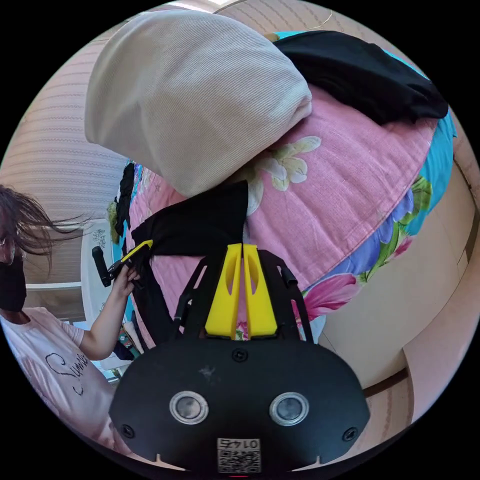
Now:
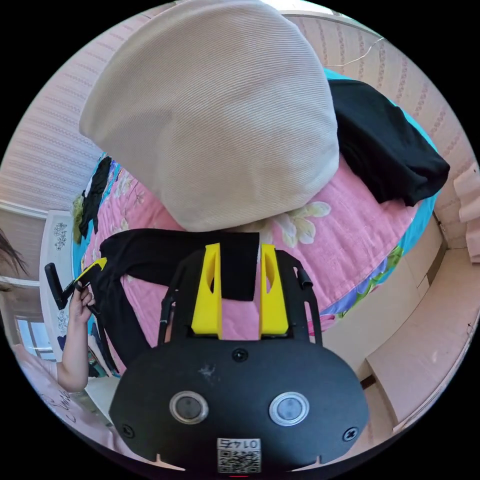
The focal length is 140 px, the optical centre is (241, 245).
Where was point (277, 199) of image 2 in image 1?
[245, 137]
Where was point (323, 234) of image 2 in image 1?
[317, 168]
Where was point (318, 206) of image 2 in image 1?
[306, 141]
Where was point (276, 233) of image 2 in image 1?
[266, 180]
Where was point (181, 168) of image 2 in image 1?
[161, 139]
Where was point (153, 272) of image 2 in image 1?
[170, 246]
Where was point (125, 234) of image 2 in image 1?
[149, 219]
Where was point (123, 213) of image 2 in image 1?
[147, 204]
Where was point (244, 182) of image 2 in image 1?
[208, 131]
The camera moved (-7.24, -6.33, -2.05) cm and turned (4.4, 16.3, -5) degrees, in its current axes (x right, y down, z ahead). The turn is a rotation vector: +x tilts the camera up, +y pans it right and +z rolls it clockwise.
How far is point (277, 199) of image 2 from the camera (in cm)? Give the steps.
In image 1: (245, 137)
Lens distortion: too large to triangulate
Depth ≈ 17.3 cm
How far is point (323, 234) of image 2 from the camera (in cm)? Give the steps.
In image 1: (317, 168)
Lens distortion: too large to triangulate
Depth ≈ 20.4 cm
